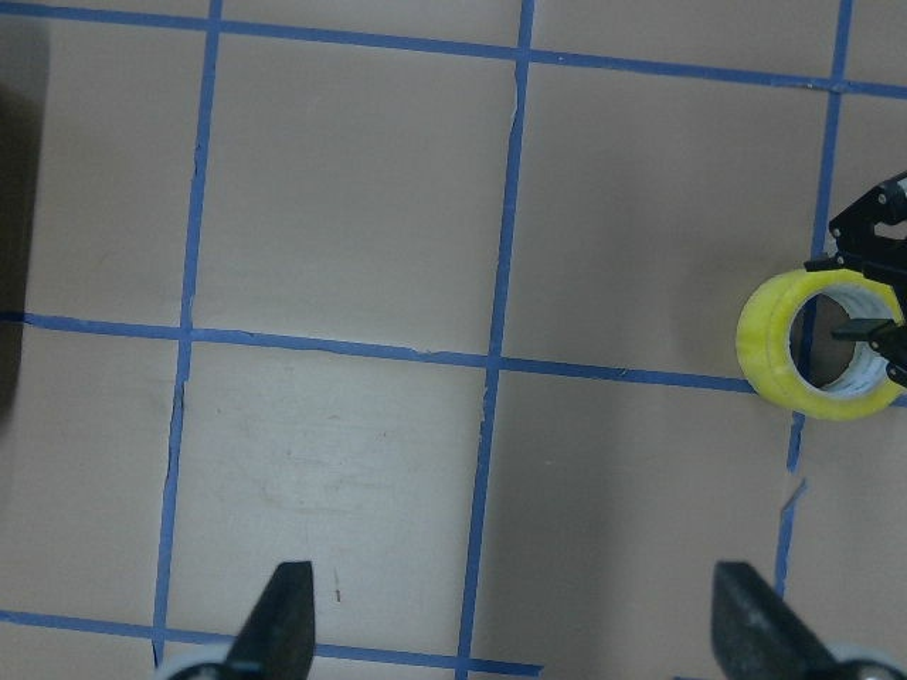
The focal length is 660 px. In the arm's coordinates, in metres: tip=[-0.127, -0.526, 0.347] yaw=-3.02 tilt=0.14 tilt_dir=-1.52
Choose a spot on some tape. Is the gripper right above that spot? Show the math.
Tape: at (865, 390)
Spot straight below the gripper: (473, 427)
Gap right in the picture ≈ 0.280 m
Gap up in the picture ≈ 0.026 m
Picture right, in the arm's axes = (cos(yaw), sin(yaw)) = (cos(-3.02), sin(-3.02)) = (-0.993, -0.121)
Picture up, in the arm's axes = (-sin(yaw), cos(yaw)) = (0.121, -0.993)
Move = gap right * picture right + gap up * picture up = 0.280 * (-0.993, -0.121) + 0.026 * (0.121, -0.993) = (-0.275, -0.060) m
New position = tip + move = (-0.127, -0.526) + (-0.275, -0.060) = (-0.402, -0.586) m
Length of the move = sqrt((-0.275)^2 + (-0.060)^2) = 0.281 m
Lined up (within 0.02 m)? 0.281 >= 0.02, so no
